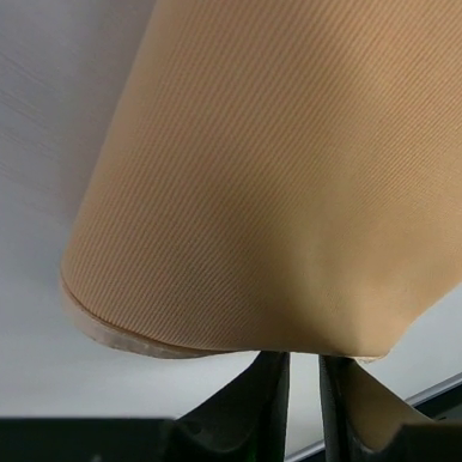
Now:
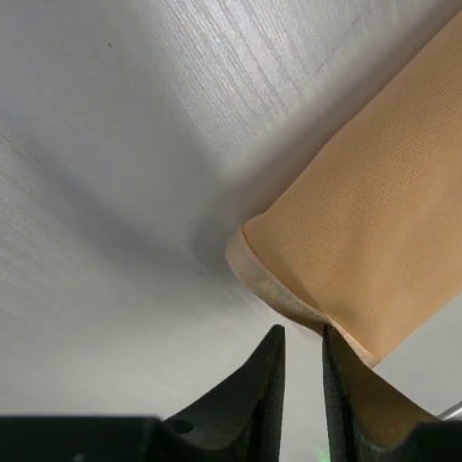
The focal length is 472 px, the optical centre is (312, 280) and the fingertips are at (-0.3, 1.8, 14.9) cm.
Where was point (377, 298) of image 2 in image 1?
[345, 302]
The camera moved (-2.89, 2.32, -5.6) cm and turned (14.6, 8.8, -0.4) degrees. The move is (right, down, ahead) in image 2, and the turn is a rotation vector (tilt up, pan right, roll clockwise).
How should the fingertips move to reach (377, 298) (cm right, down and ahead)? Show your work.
In image 1: (345, 302)
Lens distortion: small
Without the rotation = (345, 302) rotated by (-14.6, -8.8, 0.4) degrees = (271, 427)
Shift in y = 427 - 298 = 129 px
Pixels from centre = 427 - 280 = 147 px
Depth = (focal length × move down - pixels from centre × move ahead) / shift = (472 × 2.32 - 147 × (-5.6)) / 129 = (1095.04 - (-823.2)) / 129 = 1918.24 / 129 = 14.9 cm
Right of the camera = (x - centre x) × depth / focal length = (377 - 312) × 14.9 / 472 = 2.1 cm
Down from the camera = (y - centre y) × depth / focal length = (298 - 280) × 14.9 / 472 = 0.6 cm
From the fingertips = (right, down, depth) - fingertips = (2.1, 0.6, 14.9) - (-0.3, 1.8, 14.9) = (2.4, -1.2, 0.0) cm
Would the fingertips close on that exact spot? maybe
